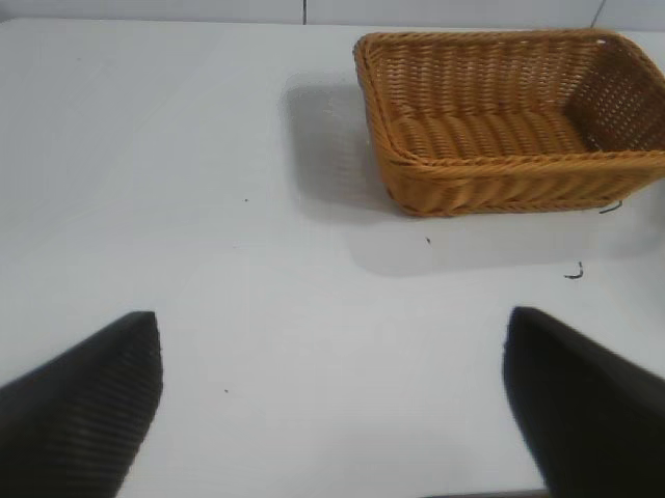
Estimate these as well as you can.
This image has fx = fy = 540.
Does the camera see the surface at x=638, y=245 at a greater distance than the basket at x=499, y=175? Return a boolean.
True
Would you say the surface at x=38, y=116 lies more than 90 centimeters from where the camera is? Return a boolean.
False
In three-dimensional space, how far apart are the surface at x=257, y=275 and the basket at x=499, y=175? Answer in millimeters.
203 millimeters or so.
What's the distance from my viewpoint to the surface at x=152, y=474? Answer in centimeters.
The depth is 33.5 centimeters.
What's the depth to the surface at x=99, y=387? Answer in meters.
About 0.096 meters.
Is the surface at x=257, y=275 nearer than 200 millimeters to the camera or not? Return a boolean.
False
